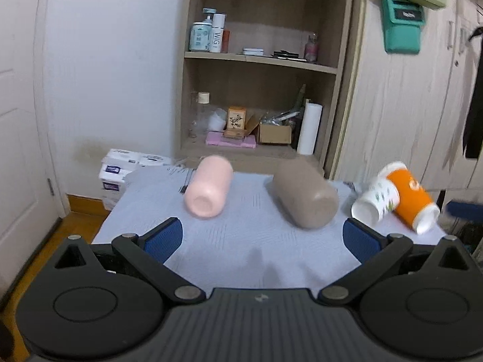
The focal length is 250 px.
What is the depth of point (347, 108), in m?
0.689
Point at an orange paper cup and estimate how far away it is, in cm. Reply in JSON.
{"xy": [409, 197], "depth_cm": 38.7}
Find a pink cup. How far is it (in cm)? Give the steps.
Location: (210, 190)
Edges: (190, 179), (227, 194)
Size in the image = sqrt((227 - 190)^2 + (194 - 179)^2) = 40 px
True size ≈ 5.7 cm
Depth = focal length * true size / size in the image = 250 * 5.7 / 40 = 35.6 cm
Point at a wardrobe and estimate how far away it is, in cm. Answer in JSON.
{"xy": [424, 104], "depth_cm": 68.2}
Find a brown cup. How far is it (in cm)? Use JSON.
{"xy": [305, 194], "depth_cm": 34.1}
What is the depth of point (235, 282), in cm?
25.7
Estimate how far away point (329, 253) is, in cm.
32.0
